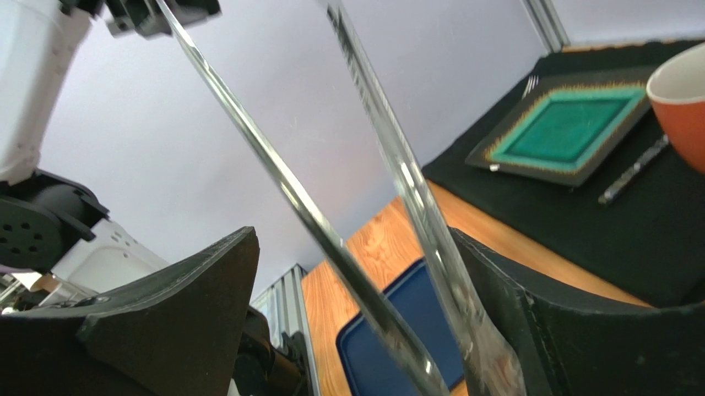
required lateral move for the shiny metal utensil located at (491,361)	Right
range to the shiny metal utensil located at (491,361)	99 millimeters
